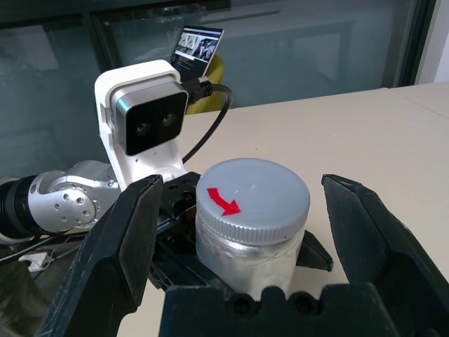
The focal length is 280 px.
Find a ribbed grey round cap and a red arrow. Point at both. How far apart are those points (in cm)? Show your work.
Ribbed grey round cap: pixel (253, 201), depth ≈ 12.4 cm
Red arrow: pixel (231, 208), depth ≈ 12.0 cm
Offset in the image plane ≈ 1.0 cm
Depth offset = 12.4 − 12.0 = 0.4 cm
Distance = √(offset in the image plane² + depth offset²) = √(1.0² + 0.4²) = 1.1 cm
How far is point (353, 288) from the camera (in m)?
0.060
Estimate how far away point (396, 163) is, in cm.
40.6
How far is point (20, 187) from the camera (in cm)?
23.0
